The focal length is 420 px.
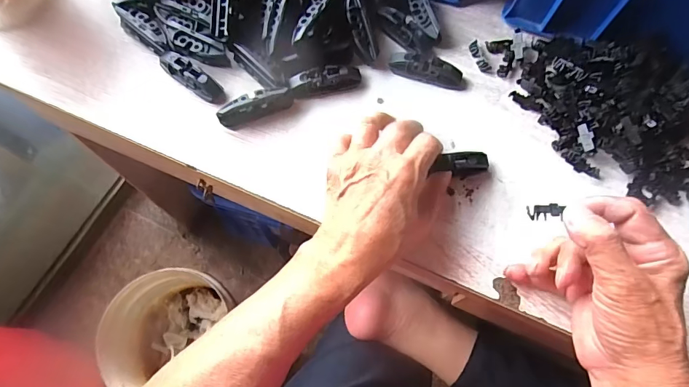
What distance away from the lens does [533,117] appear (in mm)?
402

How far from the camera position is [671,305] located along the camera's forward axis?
258 millimetres

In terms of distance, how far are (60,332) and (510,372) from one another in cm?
108.8

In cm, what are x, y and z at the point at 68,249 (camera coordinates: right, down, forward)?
(-71.8, 14.5, 108.1)

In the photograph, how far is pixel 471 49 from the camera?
0.426 m

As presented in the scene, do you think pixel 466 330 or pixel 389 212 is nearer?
pixel 389 212

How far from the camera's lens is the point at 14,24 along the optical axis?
0.422 m

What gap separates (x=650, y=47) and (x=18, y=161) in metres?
1.300

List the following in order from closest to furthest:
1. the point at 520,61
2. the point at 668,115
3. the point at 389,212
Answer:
the point at 389,212 → the point at 668,115 → the point at 520,61

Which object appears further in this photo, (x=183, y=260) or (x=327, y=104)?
(x=183, y=260)

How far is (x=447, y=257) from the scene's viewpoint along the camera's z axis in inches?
13.91

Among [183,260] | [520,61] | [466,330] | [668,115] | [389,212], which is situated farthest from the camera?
[183,260]

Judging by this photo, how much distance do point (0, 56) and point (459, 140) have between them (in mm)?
469

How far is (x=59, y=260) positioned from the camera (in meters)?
1.070

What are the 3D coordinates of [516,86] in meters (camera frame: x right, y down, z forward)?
(0.170, -0.106, 0.412)

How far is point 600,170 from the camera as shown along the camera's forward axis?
387 millimetres

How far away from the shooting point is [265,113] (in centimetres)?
39.8

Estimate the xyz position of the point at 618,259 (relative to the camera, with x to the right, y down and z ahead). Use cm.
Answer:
(17.1, 4.1, 26.0)

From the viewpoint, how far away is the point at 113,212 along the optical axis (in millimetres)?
1129

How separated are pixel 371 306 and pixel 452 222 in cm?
19.0

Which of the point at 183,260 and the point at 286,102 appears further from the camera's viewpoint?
the point at 183,260

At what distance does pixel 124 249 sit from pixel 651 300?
1.186 meters

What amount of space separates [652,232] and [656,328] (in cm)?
6.5
